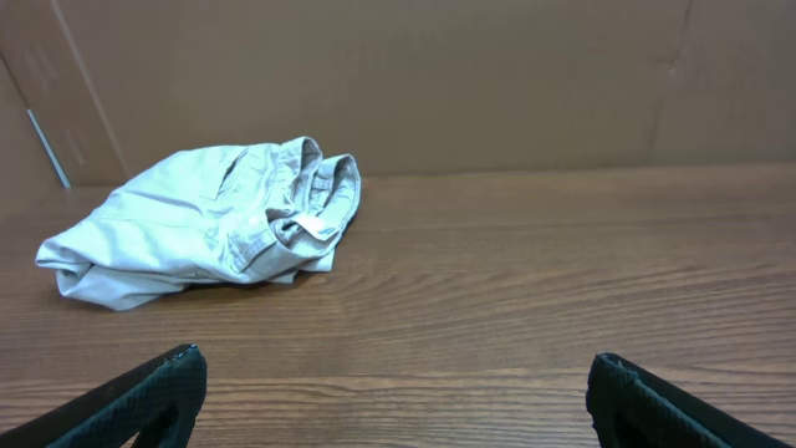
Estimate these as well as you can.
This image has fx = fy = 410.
### how much left or right till im lined up with the stitched grey cloth @ (208, 238)
[centimeters]
left: 18.0 cm

### For this image, determine the depth of the stitched grey cloth @ (208, 238). [centimeters]
38.0 cm

